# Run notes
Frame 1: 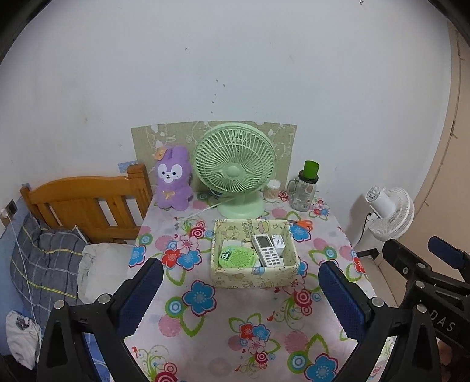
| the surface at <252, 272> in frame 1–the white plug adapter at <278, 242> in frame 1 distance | 13.8 cm. |
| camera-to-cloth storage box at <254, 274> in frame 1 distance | 37.1 cm. |
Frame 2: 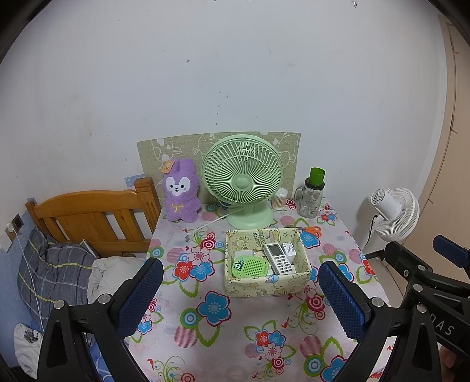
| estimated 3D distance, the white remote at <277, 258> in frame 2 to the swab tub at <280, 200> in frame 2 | 29.0 cm. |
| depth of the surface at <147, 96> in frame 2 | 52.0 cm. |
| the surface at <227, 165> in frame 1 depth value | 45.9 cm. |
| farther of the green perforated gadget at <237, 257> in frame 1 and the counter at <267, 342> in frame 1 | The green perforated gadget. |
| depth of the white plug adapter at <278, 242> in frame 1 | 47.3 cm. |
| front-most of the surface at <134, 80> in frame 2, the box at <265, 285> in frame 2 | The box at <265, 285> in frame 2. |
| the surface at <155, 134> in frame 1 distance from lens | 60.4 cm. |
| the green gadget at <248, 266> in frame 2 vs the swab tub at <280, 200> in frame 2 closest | The green gadget. |
